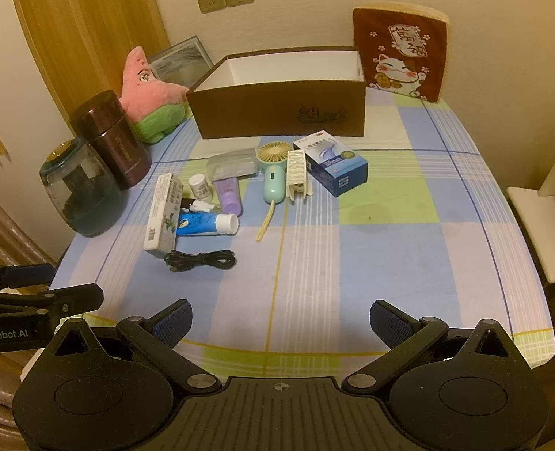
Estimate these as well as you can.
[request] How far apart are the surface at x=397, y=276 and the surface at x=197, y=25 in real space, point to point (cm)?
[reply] About 87.7 centimeters, straight-line.
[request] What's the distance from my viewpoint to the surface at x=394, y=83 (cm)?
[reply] 57.1 centimeters or so.
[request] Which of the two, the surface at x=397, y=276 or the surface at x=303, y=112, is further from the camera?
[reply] The surface at x=303, y=112, it's more distant.
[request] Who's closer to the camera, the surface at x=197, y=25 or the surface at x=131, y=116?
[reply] I'd say the surface at x=131, y=116.
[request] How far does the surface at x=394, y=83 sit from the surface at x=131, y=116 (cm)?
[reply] My estimate is 62.5 centimeters.
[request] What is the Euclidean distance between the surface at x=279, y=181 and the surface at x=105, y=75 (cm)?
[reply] Close to 50.2 centimeters.
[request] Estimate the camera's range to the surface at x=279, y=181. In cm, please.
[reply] It's roughly 39.9 centimeters from the lens.
